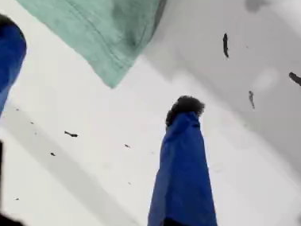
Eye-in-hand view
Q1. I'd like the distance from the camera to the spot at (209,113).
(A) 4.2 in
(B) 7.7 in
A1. (B)

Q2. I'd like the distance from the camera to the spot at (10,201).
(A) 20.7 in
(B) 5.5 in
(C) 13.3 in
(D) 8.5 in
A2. (C)

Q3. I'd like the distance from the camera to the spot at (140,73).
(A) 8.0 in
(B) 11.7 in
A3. (A)

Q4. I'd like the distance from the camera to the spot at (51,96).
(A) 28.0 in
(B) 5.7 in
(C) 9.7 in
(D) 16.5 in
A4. (C)

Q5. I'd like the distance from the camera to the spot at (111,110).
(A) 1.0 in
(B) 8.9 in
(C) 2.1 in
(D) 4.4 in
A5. (B)

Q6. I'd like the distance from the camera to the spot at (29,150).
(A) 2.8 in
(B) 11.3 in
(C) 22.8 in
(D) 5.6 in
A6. (B)

